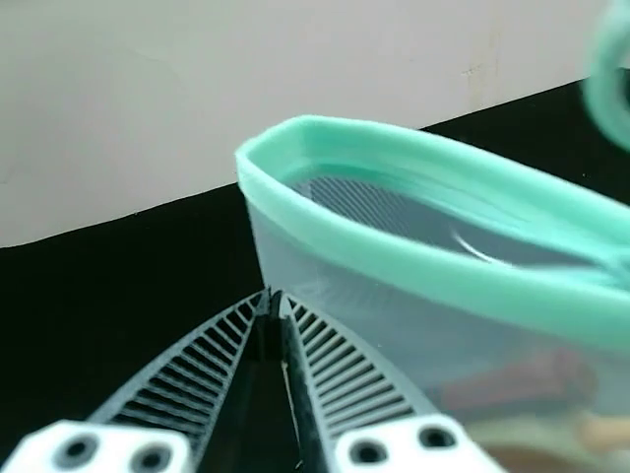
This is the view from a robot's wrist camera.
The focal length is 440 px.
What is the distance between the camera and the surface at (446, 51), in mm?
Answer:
Approximately 470 mm
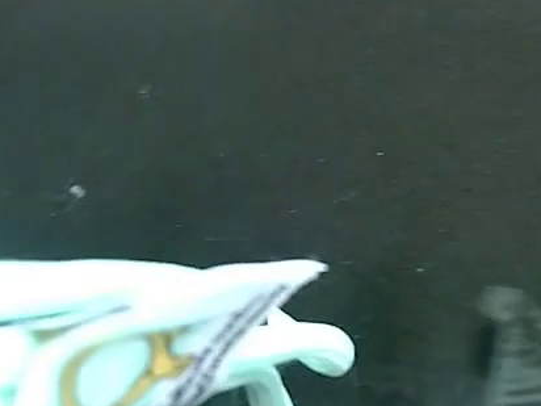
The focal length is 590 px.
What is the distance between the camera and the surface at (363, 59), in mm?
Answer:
Approximately 256 mm
